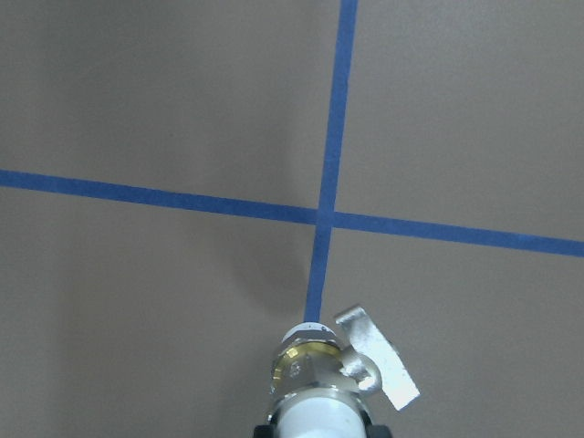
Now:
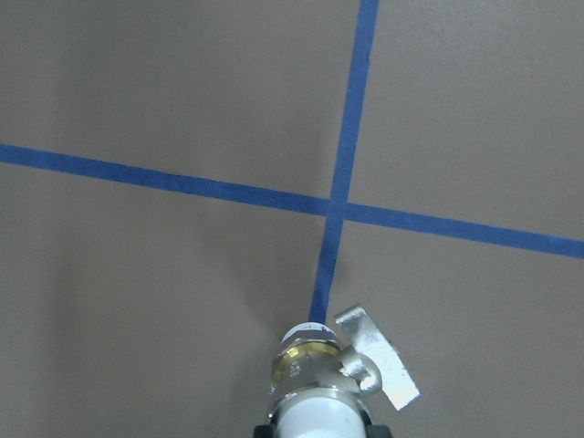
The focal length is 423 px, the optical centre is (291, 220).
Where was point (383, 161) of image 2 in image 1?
[365, 172]
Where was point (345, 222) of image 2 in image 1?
[333, 229]
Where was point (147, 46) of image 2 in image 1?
[147, 78]
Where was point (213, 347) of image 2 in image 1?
[218, 350]
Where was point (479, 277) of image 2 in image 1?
[457, 274]
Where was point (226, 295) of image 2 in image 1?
[228, 301]
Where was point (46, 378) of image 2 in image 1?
[62, 387]
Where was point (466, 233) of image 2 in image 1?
[443, 234]
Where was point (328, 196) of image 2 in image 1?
[316, 206]
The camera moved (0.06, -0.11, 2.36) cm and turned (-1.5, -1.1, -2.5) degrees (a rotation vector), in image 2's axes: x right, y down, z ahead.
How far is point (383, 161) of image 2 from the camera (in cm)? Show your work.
Match in image 1: (365, 172)
Lens distortion: small
With the camera's turn undone = (365, 172) rotated by (1.5, 1.1, 2.5) degrees = (376, 164)
Disparity in x = 376 - 383 = -7 px, too small to triangulate
Depth ≈ 23.3 cm
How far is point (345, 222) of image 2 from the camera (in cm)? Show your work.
Match in image 1: (333, 229)
Lens distortion: small
With the camera's turn undone = (333, 229) rotated by (1.5, 1.1, 2.5) degrees = (341, 220)
Disparity in x = 341 - 345 = -4 px, too small to triangulate
Depth ≈ 23.7 cm
